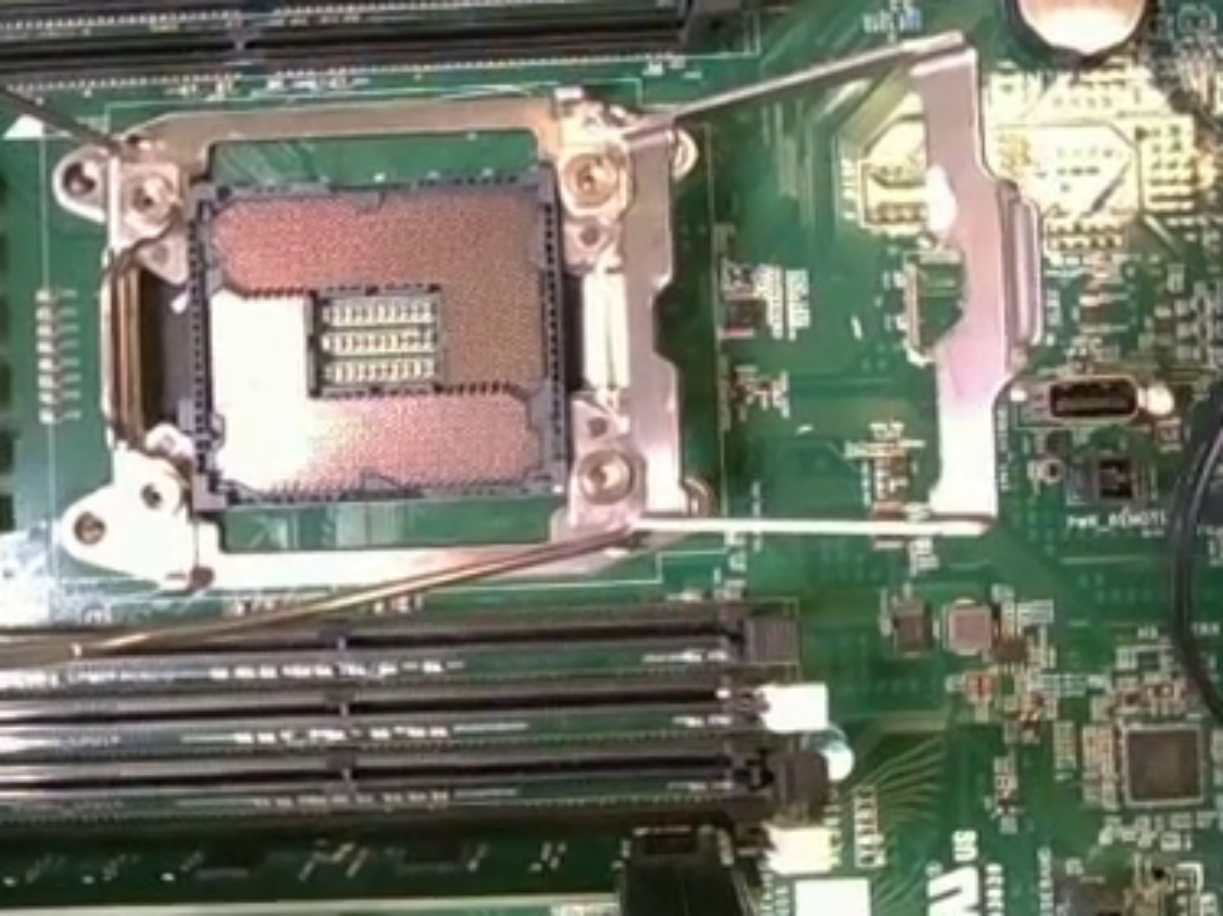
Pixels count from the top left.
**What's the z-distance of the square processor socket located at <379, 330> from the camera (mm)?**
About 205 millimetres.

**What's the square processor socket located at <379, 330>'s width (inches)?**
About 2.2 inches.

